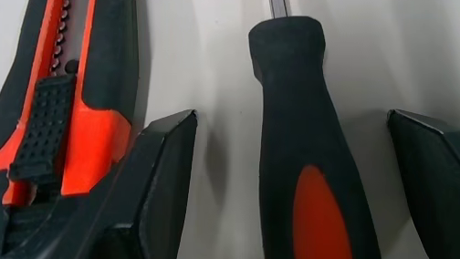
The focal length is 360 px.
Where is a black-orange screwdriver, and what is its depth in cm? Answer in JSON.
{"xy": [306, 203], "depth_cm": 7.7}
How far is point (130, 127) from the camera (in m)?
0.103
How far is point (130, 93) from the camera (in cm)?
10.4
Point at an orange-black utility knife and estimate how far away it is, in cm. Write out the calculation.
Position in the image: (65, 94)
Edges: (7, 80), (130, 119)
Size in pixels = √((130 − 7)² + (119 − 80)²) = 129 px
Physical size ≈ 3.7 cm
Distance from the camera = focal length × physical size ÷ size in pixels = 360 × 3.7 ÷ 129 = 10.3 cm
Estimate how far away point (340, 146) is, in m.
0.085
